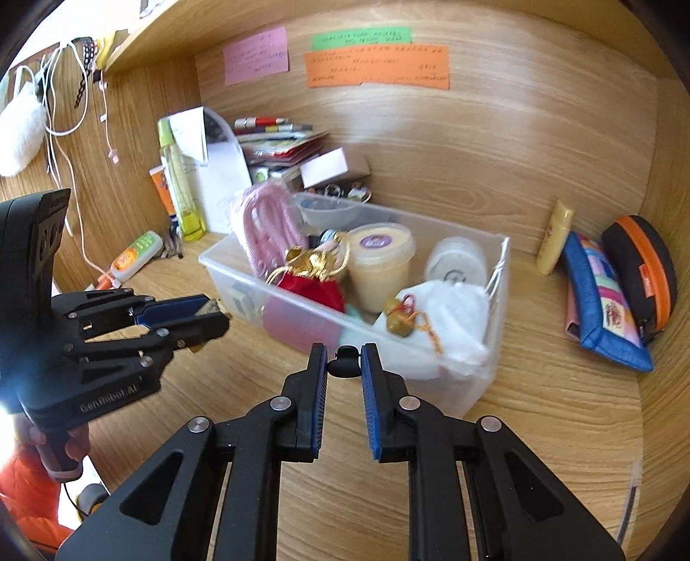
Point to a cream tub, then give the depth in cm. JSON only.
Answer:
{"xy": [380, 263], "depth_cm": 21.0}

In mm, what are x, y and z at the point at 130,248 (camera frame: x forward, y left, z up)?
(349, 362, 66)

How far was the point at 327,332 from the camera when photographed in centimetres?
17.7

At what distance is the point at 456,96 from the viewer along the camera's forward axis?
0.25 metres

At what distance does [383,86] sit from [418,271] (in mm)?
254

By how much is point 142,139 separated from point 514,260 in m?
0.64

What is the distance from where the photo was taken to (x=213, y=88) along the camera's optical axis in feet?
1.21

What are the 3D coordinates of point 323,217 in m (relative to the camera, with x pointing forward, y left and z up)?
(0.330, 0.022, 0.088)

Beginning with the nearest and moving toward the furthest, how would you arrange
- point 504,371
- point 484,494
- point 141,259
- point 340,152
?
1. point 484,494
2. point 504,371
3. point 340,152
4. point 141,259

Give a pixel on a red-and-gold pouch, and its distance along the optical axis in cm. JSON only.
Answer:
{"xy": [311, 280], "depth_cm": 21.2}

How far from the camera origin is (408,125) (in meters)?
0.30

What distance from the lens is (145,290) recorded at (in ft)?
1.03

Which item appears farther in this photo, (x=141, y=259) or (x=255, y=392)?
(x=141, y=259)

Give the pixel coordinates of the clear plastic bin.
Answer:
[482, 379]

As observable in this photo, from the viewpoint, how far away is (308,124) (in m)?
0.36

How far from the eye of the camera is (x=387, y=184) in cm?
37.2

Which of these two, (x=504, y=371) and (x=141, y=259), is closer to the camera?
(x=504, y=371)

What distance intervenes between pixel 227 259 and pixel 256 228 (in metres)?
0.04

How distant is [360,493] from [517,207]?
1.227 feet

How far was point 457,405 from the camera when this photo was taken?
5.91 inches
